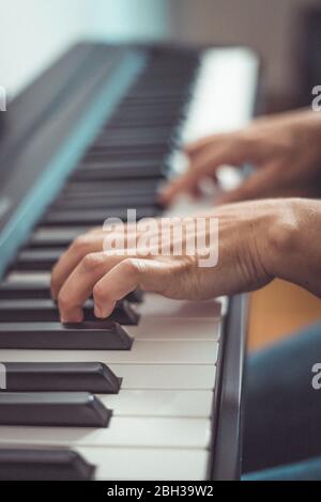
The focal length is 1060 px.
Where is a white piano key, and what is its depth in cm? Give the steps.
Location: (147, 464)
Endpoints: (77, 452), (207, 466)
Span in the image = √((207 - 77)² + (466 - 452)²) = 131 px
True span ≈ 5.9 cm
Depth = focal length · true span / span in the image = 1060 · 5.9 / 131 = 47.7 cm
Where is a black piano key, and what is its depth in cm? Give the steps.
Location: (94, 216)
Endpoints: (43, 220), (158, 210)
Span in the image = √((158 - 43)² + (220 - 210)²) = 115 px
True span ≈ 7.7 cm
Depth = focal length · true span / span in the image = 1060 · 7.7 / 115 = 71.0 cm
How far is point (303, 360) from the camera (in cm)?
71.2
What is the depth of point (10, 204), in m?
0.67
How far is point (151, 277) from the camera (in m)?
0.56
